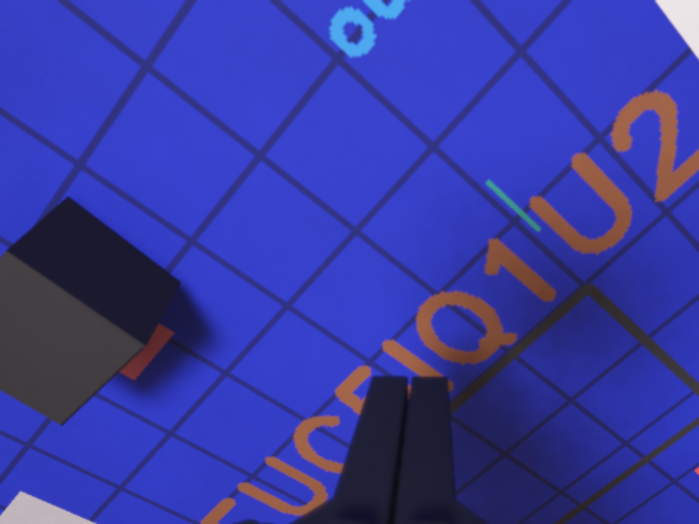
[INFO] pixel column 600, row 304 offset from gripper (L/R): right by 5.7 centimetres
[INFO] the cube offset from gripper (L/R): left by 8.5 centimetres
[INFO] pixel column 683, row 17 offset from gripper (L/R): right by 6.8 centimetres
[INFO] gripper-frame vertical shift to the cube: up by 1.4 centimetres
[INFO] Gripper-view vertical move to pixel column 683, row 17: up
